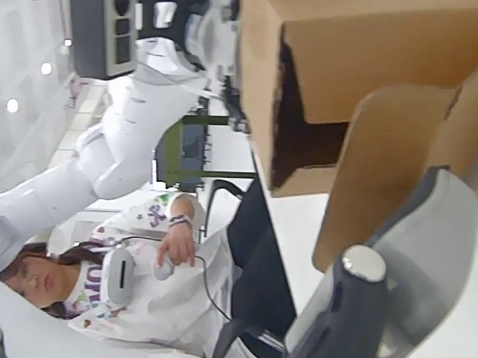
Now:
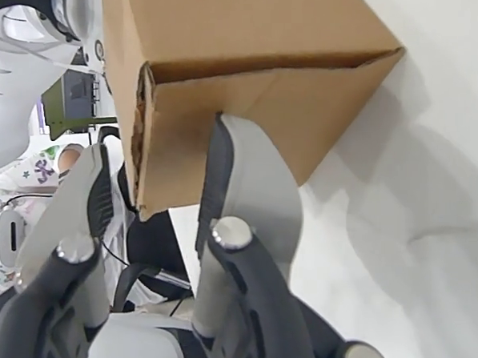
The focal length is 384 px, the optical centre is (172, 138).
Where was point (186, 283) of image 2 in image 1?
[289, 347]
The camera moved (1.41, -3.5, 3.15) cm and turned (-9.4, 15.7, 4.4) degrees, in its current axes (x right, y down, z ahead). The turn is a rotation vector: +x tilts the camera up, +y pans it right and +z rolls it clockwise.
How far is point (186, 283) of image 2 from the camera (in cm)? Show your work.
Same point in image 1: (289, 347)
Lens distortion: too large to triangulate
Depth by eye ≈ 90.4 cm
